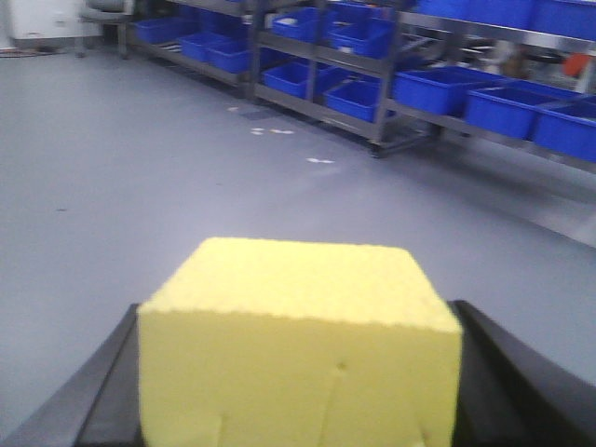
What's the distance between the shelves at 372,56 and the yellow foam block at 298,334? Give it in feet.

Just about 10.5 feet.

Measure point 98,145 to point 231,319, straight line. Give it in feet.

About 9.8 feet apart.

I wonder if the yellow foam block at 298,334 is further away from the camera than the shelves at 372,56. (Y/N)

N

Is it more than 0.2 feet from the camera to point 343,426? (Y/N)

Y

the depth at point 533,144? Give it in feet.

Looks like 7.2 feet.

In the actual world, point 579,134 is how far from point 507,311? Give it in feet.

~3.0 feet

